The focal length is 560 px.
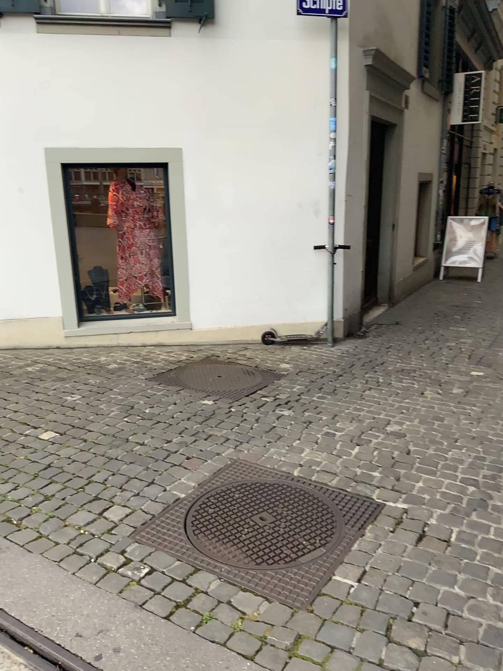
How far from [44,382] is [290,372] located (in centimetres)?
192

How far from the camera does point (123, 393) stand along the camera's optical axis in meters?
3.91

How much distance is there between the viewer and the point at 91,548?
7.15ft

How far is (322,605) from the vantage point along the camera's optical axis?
6.10 ft

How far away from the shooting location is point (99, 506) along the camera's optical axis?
8.14 feet

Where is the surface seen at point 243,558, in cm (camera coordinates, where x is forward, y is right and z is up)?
(212, -3, -87)

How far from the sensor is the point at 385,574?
2.01 meters

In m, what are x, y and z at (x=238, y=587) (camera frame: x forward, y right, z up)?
(1.95, -0.04, -0.90)

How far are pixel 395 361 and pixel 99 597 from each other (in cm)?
354

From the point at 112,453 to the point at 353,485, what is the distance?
1.26 meters

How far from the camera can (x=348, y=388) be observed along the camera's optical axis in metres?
4.16

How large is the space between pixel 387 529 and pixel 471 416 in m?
1.60

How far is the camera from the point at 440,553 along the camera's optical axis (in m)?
2.13

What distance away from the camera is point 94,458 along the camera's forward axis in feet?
9.54

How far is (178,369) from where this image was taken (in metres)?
4.59

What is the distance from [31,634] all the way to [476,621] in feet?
4.60

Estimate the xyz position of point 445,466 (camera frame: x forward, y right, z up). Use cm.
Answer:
(291, 101, -72)

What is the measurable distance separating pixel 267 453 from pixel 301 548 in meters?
0.87
